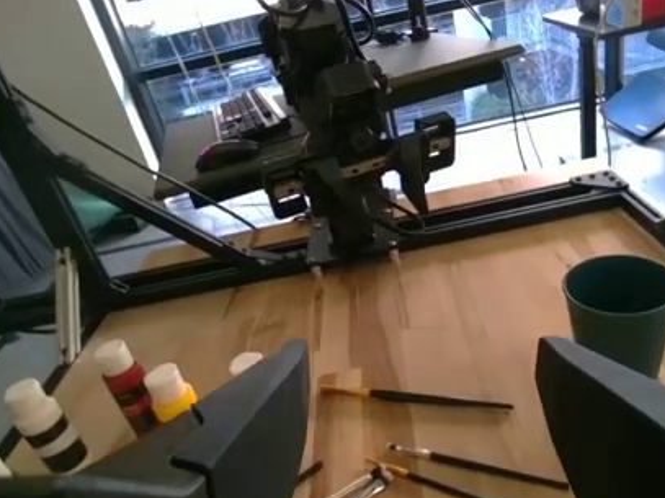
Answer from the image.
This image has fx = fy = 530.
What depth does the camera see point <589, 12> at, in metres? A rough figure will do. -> 2.23 m
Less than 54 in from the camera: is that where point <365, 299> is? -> yes
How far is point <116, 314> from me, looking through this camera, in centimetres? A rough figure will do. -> 76 cm
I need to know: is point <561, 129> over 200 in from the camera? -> no
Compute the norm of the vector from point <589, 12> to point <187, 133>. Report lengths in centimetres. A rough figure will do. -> 187 cm
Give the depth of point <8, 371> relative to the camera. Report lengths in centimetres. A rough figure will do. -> 235 cm
